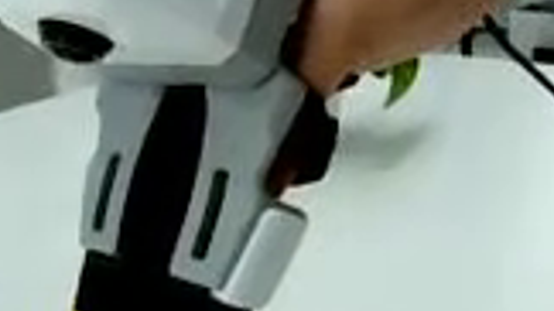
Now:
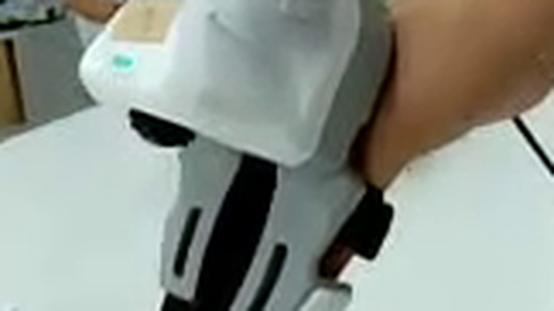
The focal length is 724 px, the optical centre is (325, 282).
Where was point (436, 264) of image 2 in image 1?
[405, 247]
